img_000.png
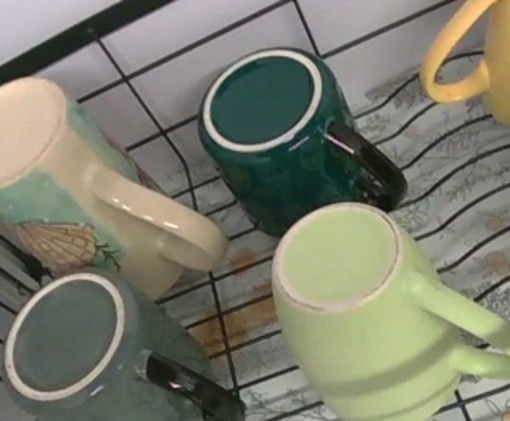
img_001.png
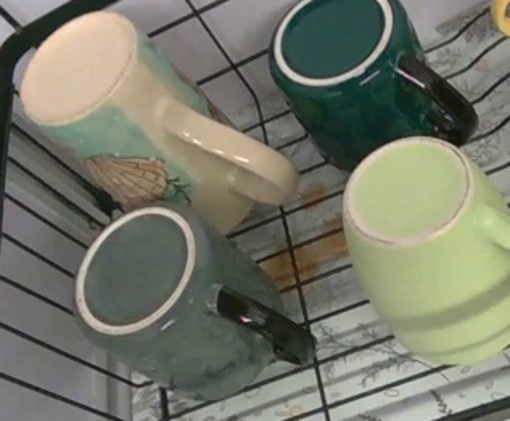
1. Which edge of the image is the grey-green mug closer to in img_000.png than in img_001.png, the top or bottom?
Bottom.
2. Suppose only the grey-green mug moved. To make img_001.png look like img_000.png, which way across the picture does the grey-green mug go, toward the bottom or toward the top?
Toward the bottom.
